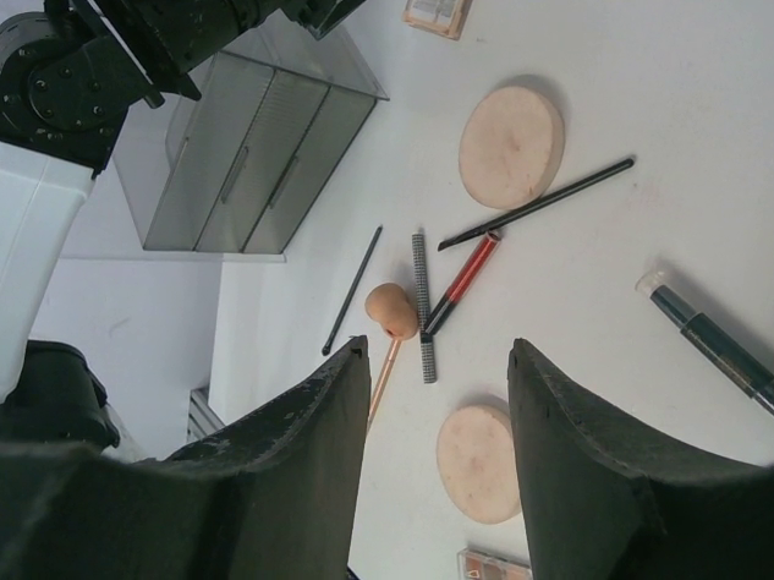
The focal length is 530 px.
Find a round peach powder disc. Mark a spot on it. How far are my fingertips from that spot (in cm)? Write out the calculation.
Where the fingertips would meet: pixel (439, 346), depth ≈ 14.9 cm
Round peach powder disc: pixel (473, 439), depth ≈ 40.7 cm
Forward = object depth - fingertip depth = 40.7 - 14.9 = 25.8 cm
Right of the fingertips ≈ 2.4 cm
Down from the fingertips ≈ 10.1 cm
Total distance = sqrt(forward^2 + right^2 + down^2) = sqrt(25.8^2 + 2.4^2 + 10.1^2) = 27.8 cm
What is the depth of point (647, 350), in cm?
32.1
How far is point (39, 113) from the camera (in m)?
0.281
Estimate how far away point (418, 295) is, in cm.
46.0
